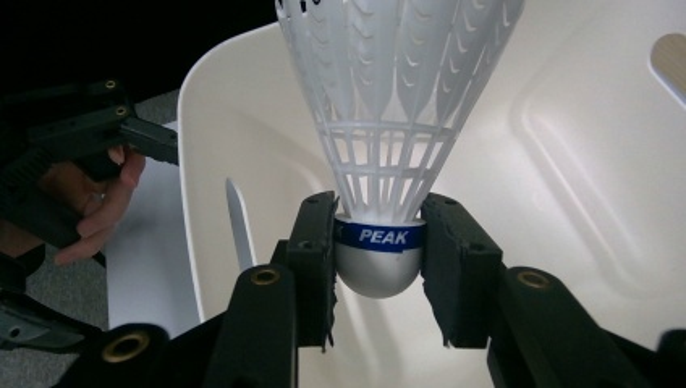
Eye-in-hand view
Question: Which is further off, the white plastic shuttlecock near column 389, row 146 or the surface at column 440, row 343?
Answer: surface at column 440, row 343

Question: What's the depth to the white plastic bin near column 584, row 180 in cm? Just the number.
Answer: 26.8

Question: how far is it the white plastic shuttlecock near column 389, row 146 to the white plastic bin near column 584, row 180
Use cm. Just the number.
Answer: 26.9

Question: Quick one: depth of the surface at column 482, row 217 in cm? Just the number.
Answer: 27.0

